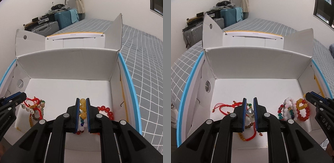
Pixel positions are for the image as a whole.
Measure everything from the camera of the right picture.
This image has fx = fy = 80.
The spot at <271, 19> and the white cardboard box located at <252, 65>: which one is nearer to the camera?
The white cardboard box located at <252, 65>
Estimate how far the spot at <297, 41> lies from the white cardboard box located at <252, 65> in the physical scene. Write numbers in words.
Twenty-five centimetres
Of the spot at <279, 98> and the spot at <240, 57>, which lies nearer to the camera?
The spot at <240, 57>
